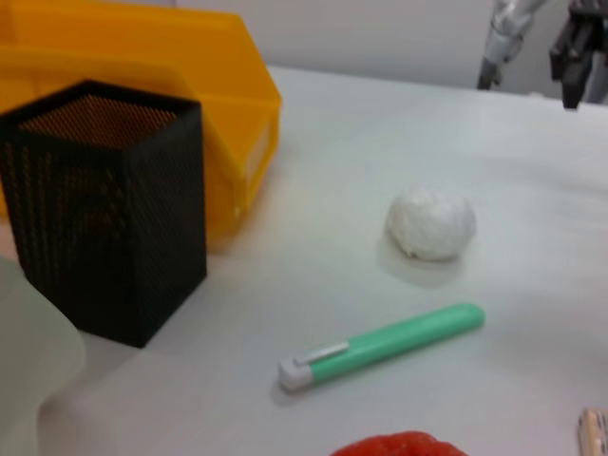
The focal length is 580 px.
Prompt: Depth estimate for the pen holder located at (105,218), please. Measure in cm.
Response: 26.4 cm

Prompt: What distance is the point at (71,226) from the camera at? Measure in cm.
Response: 27.3 cm

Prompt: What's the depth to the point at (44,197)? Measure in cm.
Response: 26.9 cm

